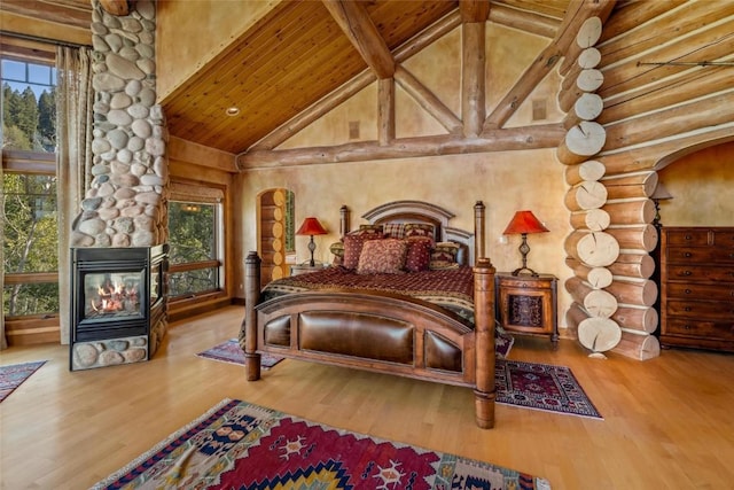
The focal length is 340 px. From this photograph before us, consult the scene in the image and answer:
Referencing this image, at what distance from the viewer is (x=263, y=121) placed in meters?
5.25

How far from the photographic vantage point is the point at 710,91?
9.39 feet

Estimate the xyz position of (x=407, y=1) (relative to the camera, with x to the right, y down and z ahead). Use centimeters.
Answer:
(49, -294, 406)

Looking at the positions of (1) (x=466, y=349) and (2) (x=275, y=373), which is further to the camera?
(2) (x=275, y=373)

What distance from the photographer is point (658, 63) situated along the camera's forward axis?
3094 mm

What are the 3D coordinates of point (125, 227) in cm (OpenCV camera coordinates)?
(-254, -18, 352)

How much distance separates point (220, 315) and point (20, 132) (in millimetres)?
3257

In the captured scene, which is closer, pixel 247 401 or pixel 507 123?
pixel 247 401

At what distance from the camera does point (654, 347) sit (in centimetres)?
341

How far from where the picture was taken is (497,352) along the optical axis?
279 cm

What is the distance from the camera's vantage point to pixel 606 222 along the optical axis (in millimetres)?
3523

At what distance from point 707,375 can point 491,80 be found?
13.1 ft

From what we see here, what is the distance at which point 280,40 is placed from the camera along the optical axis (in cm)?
379

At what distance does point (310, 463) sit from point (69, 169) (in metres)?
4.20

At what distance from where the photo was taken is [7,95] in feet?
12.3

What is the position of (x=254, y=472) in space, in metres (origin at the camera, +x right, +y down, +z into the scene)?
(-0.63, 1.26, 1.87)

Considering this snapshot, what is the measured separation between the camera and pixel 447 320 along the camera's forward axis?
2320 millimetres

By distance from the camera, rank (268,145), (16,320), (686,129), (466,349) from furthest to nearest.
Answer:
(268,145) → (16,320) → (686,129) → (466,349)

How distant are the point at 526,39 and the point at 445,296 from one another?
3946mm

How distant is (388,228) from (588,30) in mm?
3091

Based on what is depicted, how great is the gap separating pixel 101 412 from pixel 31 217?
289cm

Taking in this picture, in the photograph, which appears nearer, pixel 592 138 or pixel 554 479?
pixel 554 479

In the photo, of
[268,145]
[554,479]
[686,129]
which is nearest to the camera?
[554,479]
